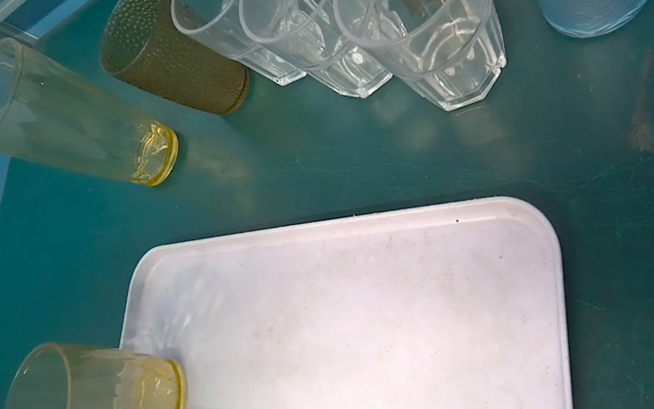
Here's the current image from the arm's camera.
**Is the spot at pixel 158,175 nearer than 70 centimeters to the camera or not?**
yes

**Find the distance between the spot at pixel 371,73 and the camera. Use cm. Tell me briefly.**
The range from the camera to the spot at pixel 371,73 is 32.2 centimeters.

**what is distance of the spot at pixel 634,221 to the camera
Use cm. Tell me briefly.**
Looking through the camera, the spot at pixel 634,221 is about 20.3 centimeters away.

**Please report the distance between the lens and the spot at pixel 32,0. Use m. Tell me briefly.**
From the viewpoint of this photo, the spot at pixel 32,0 is 0.698 meters away.

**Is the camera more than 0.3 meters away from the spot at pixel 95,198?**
yes

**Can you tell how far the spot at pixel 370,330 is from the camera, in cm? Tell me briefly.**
Looking through the camera, the spot at pixel 370,330 is about 28.4 centimeters away.

